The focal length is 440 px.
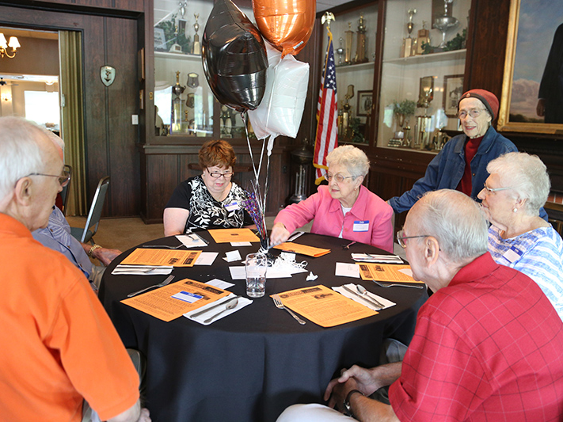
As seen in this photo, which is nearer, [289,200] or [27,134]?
[27,134]

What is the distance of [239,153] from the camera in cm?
574

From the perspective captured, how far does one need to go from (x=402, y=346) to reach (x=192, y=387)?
74 cm

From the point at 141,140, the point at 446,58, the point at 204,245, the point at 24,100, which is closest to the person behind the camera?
the point at 204,245

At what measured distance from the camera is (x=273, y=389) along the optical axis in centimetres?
137

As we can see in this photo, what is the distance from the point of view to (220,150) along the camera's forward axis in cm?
258

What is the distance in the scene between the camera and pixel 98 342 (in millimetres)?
933

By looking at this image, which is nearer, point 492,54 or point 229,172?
point 229,172

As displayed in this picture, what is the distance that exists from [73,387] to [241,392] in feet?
1.79

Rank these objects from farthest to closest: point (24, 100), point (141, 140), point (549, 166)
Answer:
point (24, 100) → point (141, 140) → point (549, 166)

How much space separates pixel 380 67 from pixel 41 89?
392 inches

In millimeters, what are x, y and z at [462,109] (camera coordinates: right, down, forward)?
(1140, -640, 2746)

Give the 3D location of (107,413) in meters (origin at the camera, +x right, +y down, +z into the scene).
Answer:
(-0.38, 0.44, 0.94)

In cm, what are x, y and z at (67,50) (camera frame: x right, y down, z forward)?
(-259, -195, 532)

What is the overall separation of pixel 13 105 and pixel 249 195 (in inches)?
459

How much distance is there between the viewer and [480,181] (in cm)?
269

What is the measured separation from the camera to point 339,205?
8.27 ft

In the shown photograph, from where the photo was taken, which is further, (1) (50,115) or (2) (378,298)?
(1) (50,115)

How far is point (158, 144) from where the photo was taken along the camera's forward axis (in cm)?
529

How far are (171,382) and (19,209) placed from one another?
73 cm

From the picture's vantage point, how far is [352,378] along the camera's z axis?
4.57 feet

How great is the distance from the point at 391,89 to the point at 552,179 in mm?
2336

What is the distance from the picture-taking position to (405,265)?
1.98m
